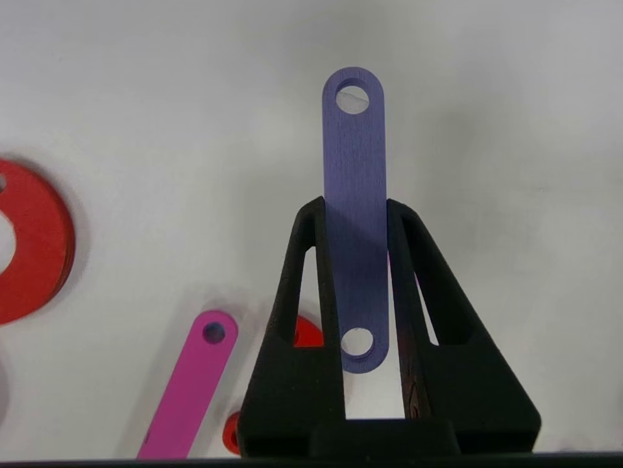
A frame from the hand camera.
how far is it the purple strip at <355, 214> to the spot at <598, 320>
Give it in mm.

The segment joining the purple strip at <355, 214> and the spot at <598, 320> has a length of 162 mm.

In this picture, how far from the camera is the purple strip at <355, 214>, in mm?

From the lens, the purple strip at <355, 214> is about 121 mm away.

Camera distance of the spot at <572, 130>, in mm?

The spot at <572, 130> is at a depth of 196 mm.

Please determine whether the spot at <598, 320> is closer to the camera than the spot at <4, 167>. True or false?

false

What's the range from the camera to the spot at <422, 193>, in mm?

The spot at <422, 193> appears at a camera distance of 194 mm.

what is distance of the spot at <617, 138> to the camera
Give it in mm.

The distance between the lens and the spot at <617, 138> is 198 mm.

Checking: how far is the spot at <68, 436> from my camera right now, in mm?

The spot at <68, 436> sits 191 mm from the camera.

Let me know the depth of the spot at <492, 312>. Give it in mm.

The distance from the camera to the spot at <492, 312> comes out to 199 mm.

